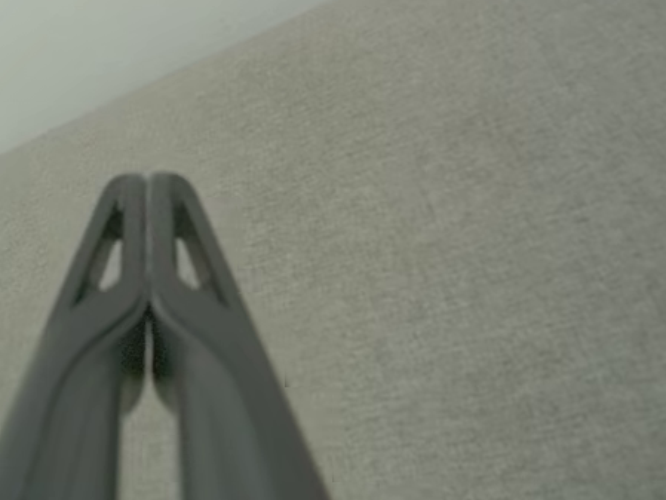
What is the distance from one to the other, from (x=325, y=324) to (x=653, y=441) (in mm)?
105

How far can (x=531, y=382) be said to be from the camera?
24.5 cm

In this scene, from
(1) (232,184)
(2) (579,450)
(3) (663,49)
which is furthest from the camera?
(1) (232,184)

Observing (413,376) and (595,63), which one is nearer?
(413,376)

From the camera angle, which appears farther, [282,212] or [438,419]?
[282,212]

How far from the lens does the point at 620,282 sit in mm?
256

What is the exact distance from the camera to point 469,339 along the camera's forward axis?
0.260m

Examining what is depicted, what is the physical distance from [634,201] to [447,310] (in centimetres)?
7.2

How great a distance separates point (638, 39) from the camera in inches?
12.82

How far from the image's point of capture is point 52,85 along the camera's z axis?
69.1 cm

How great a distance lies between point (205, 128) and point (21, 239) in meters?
0.129

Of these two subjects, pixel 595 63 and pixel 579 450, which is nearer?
pixel 579 450

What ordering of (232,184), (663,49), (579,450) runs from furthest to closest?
(232,184)
(663,49)
(579,450)

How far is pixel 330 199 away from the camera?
1.066ft

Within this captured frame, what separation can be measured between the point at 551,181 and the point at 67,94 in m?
0.550

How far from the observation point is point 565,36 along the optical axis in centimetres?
34.5

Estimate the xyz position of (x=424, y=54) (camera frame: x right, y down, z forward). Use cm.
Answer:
(4.5, -9.9, 37.8)

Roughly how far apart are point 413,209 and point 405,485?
109mm

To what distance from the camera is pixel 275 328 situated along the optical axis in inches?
11.33

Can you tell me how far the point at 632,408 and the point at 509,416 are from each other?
0.105ft

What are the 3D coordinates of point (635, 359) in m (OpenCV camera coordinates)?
(0.084, 0.030, 0.240)

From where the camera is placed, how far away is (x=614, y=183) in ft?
0.919

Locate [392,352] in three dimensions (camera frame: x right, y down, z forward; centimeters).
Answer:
(1.8, 3.4, 26.6)
